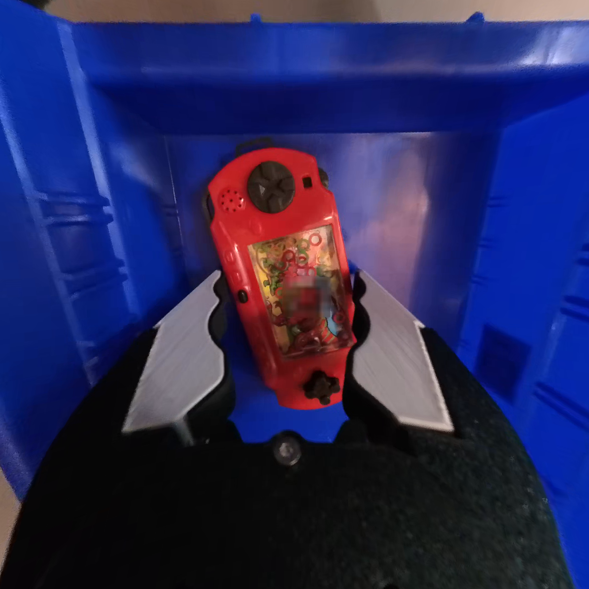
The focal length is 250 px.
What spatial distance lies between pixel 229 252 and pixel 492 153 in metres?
0.156

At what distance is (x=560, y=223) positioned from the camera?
0.368 ft

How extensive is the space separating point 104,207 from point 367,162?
0.417 ft

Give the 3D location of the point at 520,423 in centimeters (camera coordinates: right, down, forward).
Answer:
(12.7, 7.3, 13.9)

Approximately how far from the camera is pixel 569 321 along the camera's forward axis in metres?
0.113

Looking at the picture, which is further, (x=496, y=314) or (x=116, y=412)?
(x=496, y=314)

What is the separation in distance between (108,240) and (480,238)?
0.643 ft

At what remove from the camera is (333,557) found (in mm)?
39

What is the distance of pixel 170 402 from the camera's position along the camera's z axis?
0.215ft

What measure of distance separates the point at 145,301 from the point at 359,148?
13.6 cm

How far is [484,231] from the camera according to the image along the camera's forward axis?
0.493 ft

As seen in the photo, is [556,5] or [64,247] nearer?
[64,247]

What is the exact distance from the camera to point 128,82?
3.24 inches

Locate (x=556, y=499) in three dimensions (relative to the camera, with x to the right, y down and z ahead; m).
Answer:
(0.131, 0.103, 0.123)

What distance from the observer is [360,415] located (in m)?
0.071

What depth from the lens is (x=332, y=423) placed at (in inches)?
7.61

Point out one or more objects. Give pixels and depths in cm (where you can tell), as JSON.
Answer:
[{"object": "deep blue plastic bin", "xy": [95, 223], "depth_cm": 8.9}, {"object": "clear picture window", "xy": [283, 286]}]

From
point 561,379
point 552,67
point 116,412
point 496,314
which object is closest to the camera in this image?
point 116,412
